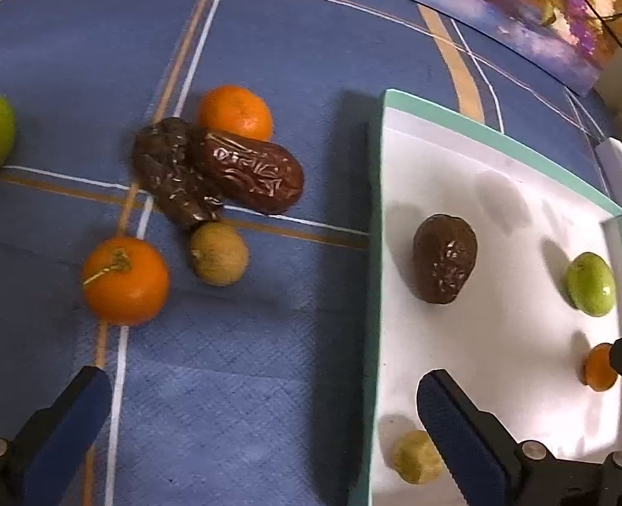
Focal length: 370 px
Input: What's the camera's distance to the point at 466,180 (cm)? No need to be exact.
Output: 22 cm
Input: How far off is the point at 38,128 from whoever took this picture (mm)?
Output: 150 mm
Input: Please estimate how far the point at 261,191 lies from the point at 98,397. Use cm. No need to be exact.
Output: 10 cm
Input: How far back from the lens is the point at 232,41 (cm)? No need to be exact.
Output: 21 cm
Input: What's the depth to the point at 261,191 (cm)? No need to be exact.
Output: 15 cm
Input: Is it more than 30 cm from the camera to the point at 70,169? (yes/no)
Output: no
